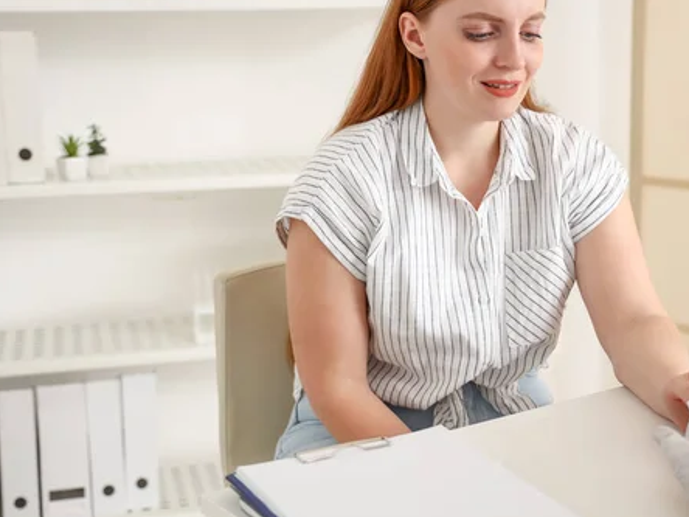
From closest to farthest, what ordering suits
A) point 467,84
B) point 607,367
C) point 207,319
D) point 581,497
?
point 581,497, point 467,84, point 207,319, point 607,367

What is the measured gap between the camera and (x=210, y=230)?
8.82ft

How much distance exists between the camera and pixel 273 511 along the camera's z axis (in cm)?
93

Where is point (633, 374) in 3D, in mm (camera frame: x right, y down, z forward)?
(365, 147, 1376)

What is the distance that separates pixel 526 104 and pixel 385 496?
0.92 m

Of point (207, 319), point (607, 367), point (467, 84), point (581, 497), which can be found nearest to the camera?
point (581, 497)

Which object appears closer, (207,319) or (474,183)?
(474,183)

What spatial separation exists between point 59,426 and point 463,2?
4.83 feet

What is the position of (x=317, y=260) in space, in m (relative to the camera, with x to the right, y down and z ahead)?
(-0.04, 0.00, 1.50)

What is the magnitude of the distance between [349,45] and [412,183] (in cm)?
123

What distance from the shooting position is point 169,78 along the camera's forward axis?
102 inches

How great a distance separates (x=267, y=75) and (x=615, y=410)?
5.28 feet

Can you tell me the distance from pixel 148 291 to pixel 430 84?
4.27 feet

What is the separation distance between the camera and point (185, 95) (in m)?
2.62

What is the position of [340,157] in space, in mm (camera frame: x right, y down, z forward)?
(-5, -142, 1554)

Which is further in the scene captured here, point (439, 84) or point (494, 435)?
point (439, 84)

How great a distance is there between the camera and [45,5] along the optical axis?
2278 mm

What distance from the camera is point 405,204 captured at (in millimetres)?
1537

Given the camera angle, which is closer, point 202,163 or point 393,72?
point 393,72

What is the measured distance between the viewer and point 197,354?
2.46 metres

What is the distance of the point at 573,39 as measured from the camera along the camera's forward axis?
2.87 m

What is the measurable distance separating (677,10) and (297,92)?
96cm

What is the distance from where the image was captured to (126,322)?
268 centimetres
